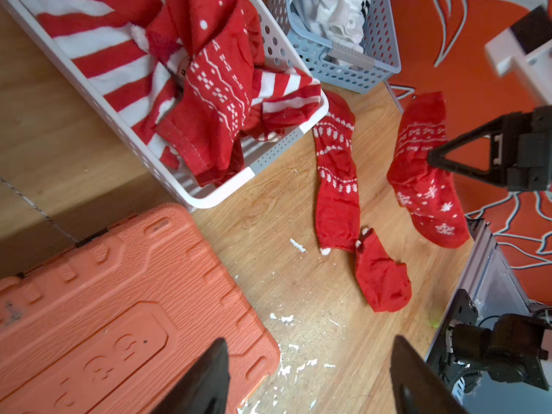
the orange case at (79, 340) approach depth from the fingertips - 5.6 centimetres.
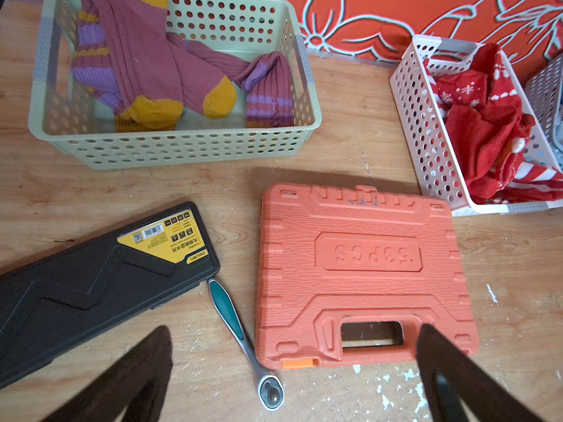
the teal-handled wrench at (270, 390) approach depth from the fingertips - 8.1 centimetres.
